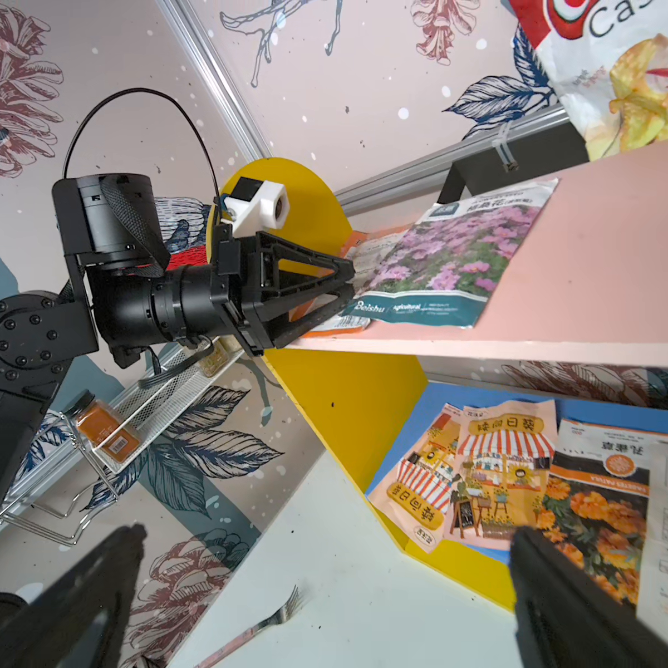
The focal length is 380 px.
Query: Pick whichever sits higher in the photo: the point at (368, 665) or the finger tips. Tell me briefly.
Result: In the photo, the finger tips appear higher than the point at (368, 665).
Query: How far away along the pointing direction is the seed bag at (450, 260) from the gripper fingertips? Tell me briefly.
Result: Close to 21.0 cm.
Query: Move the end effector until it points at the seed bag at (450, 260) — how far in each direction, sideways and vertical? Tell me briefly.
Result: 9.5 cm to the right and 0.6 cm up, roughly.
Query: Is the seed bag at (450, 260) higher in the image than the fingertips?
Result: Yes.
